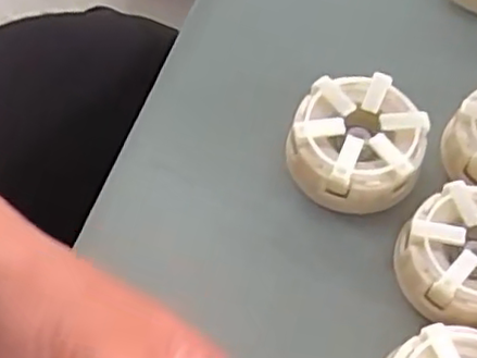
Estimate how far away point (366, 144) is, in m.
0.308
